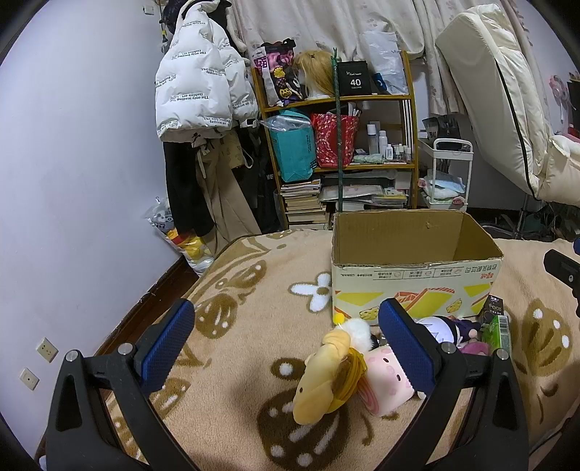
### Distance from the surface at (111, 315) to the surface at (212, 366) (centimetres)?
92.7 centimetres

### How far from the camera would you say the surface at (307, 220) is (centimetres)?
114.6 centimetres

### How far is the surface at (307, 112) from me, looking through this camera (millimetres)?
914 millimetres

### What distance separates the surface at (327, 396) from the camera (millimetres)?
166 millimetres

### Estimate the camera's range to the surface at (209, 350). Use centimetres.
31.1 centimetres

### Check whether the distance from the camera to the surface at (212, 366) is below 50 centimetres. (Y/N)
Y

